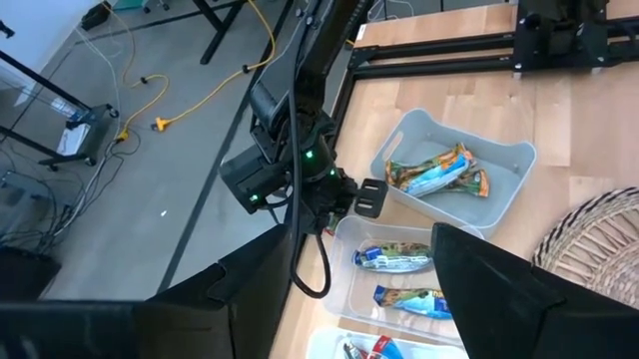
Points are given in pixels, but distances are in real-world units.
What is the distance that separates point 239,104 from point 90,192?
139.4 cm

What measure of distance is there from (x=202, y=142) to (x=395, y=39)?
180.4 cm

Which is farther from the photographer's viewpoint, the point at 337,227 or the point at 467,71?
the point at 467,71

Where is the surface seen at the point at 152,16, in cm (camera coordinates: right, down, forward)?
(-195.7, -191.6, 367.7)

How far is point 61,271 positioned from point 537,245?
8.996ft

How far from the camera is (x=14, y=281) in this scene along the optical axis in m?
2.044

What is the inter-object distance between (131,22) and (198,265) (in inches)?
140.44

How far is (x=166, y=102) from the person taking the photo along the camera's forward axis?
2677 mm

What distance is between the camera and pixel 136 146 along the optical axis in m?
2.529

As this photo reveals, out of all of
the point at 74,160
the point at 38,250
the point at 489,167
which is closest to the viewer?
the point at 489,167

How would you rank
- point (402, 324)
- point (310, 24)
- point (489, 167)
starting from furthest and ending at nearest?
point (489, 167)
point (402, 324)
point (310, 24)

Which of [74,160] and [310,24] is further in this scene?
[74,160]

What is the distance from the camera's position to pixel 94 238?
86.31 inches

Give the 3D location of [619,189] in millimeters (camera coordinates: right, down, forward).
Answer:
(388, 9, 418)

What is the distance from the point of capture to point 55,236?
94.26 inches

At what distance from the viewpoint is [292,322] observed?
20.06 inches

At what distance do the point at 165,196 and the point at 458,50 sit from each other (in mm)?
1987

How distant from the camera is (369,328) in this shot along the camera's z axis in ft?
1.514

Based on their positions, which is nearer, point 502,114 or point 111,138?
point 502,114

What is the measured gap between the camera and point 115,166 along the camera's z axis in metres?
2.522

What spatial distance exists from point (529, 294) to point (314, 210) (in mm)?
380

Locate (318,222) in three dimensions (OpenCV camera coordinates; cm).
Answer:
(-0.6, 5.4, 43.7)

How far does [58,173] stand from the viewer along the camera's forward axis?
281.7 cm
